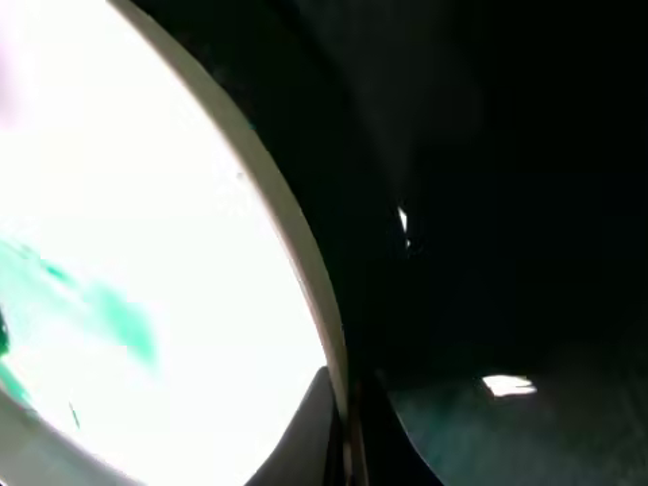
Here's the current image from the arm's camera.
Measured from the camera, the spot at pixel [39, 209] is 0.123 metres away.
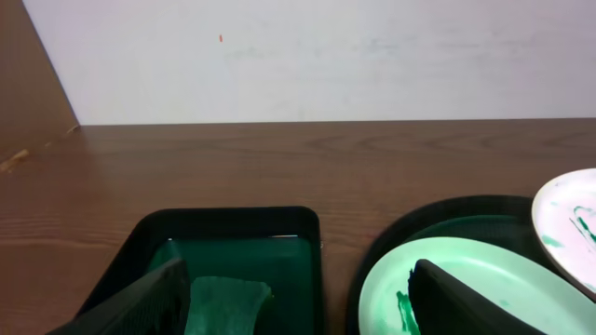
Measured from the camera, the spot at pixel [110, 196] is 0.427 metres away.
